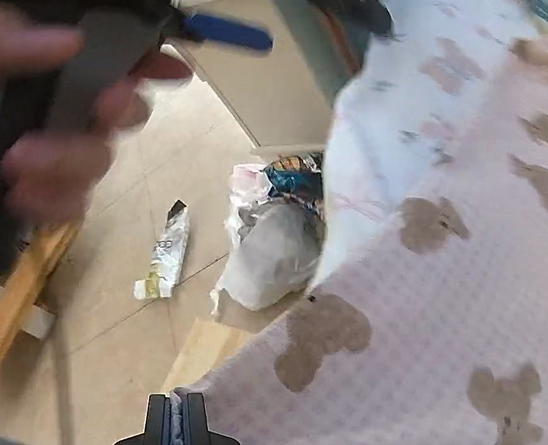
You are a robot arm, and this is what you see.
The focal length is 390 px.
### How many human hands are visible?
One

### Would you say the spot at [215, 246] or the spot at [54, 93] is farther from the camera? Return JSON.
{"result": "spot at [215, 246]"}

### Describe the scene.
A patterned pale pink and white cloth fills the right side, with dark gripper jaws against its edge at the bottom. On the beige tiled floor below are a crumpled wrapper and a pile of plastic bags and packaging. At the upper left, a blurry hand is near a black object with a blue part.

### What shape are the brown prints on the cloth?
Teddy bear shapes

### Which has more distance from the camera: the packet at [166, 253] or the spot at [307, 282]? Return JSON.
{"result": "packet at [166, 253]"}

